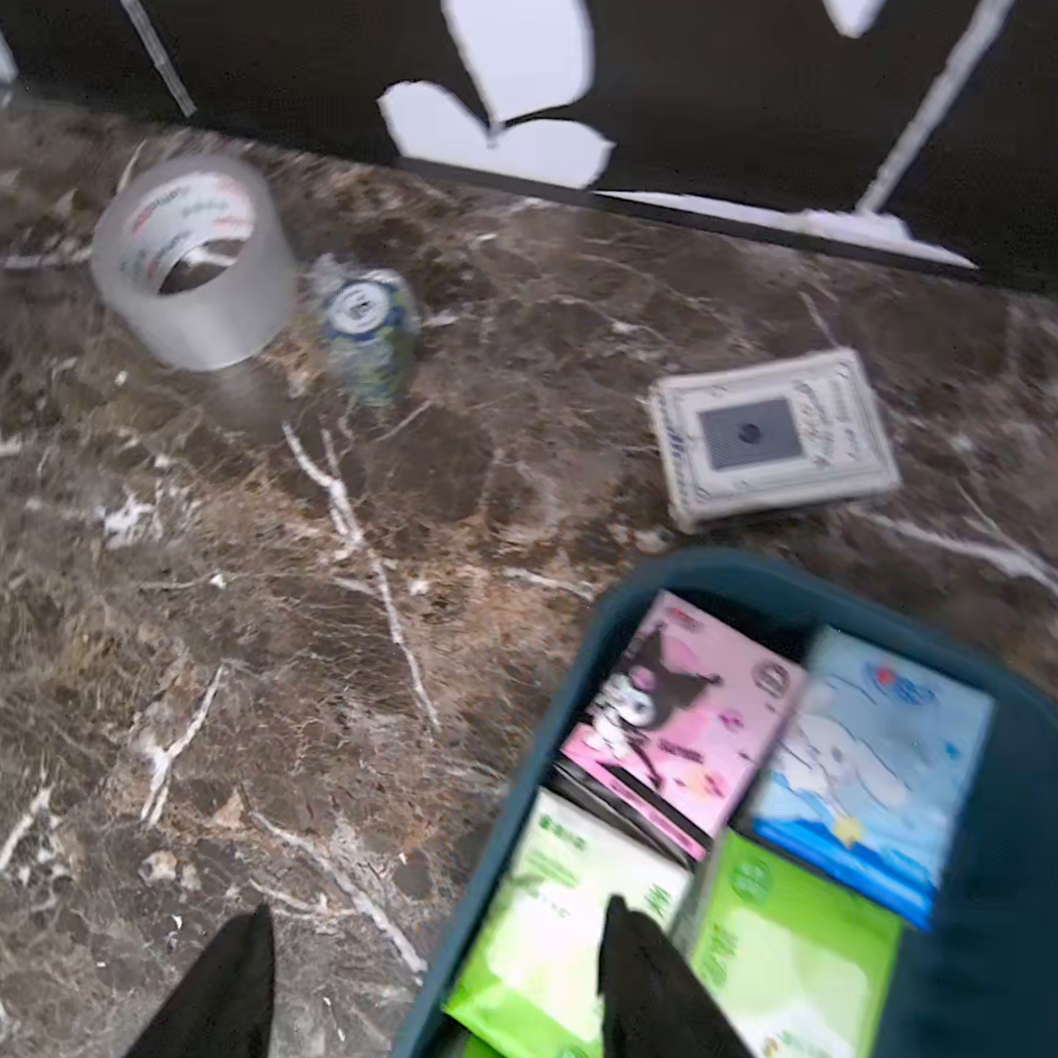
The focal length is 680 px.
How long is the blue cartoon pack near x=855, y=797 from one end to the other?
Roughly 72mm.
distance from the pink cartoon pack near x=662, y=755 to the green pack near x=521, y=1002?
Roughly 84mm.
